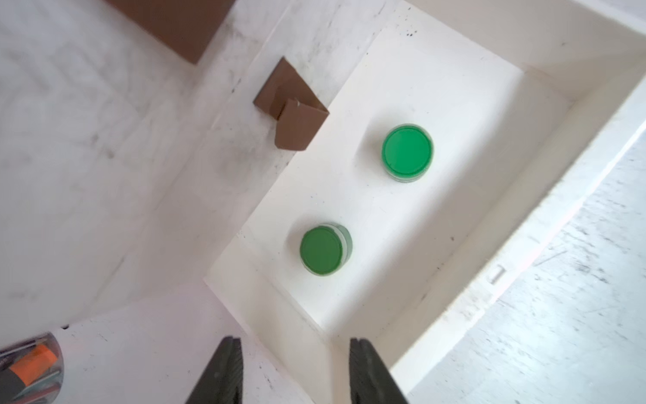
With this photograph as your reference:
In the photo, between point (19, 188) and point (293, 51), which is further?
point (293, 51)

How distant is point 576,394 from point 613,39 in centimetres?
19.9

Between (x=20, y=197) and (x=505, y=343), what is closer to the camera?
(x=20, y=197)

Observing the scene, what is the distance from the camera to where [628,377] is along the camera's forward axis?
0.196m

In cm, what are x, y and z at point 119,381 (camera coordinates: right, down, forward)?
(-21.8, 17.9, 29.8)

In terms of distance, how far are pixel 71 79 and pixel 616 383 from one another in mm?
304

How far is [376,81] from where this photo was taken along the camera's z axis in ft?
0.767

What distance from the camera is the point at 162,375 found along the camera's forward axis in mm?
284

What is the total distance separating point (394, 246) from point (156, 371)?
0.868 ft

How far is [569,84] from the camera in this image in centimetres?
19.5

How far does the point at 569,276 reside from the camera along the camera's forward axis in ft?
0.669

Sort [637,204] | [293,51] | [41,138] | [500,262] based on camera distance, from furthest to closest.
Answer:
1. [637,204]
2. [500,262]
3. [293,51]
4. [41,138]

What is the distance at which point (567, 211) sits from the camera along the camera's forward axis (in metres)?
0.141

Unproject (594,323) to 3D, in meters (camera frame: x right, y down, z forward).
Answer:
(0.173, 0.072, 0.200)

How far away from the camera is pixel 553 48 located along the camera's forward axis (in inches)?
7.05

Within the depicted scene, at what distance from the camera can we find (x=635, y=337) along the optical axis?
0.195m

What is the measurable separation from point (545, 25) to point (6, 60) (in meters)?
0.231

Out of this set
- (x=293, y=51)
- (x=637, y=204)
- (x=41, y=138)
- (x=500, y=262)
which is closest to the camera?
(x=41, y=138)

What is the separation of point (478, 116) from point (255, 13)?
0.609 ft

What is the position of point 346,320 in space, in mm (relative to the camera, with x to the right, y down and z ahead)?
(18, 89, 238)

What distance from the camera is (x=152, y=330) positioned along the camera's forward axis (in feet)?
0.946

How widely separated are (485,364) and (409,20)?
24.5 centimetres
